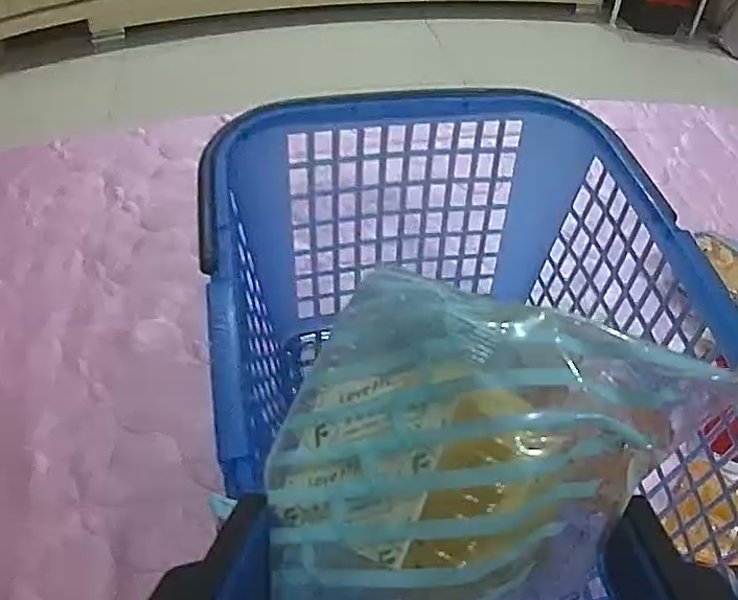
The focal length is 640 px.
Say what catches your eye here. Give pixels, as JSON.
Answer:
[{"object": "blue plastic lattice basket", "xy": [262, 283]}]

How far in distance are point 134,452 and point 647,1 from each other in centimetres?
182.8

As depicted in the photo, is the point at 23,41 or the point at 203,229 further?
the point at 23,41

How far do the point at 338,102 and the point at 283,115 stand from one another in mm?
24

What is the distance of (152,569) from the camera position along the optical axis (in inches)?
10.33

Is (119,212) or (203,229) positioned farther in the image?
(119,212)

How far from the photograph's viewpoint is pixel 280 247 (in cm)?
30.8

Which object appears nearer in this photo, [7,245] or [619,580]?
[619,580]

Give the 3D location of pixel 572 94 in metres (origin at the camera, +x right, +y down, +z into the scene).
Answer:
(0.463, -0.484, 1.387)

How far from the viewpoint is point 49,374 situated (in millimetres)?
327

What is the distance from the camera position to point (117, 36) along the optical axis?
145.3 cm

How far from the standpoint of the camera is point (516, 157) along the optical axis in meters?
0.301

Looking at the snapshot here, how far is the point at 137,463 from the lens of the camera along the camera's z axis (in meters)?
0.297

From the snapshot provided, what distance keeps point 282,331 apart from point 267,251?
0.183 ft

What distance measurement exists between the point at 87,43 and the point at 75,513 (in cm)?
154.3

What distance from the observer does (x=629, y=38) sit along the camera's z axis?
1.628m

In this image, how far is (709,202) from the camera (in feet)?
1.481

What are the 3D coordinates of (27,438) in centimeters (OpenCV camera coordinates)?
(-18.3, 7.0, 30.1)
